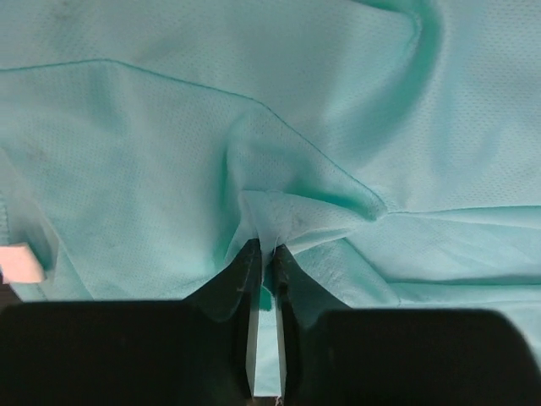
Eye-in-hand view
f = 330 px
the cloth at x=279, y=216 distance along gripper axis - 1.1 cm
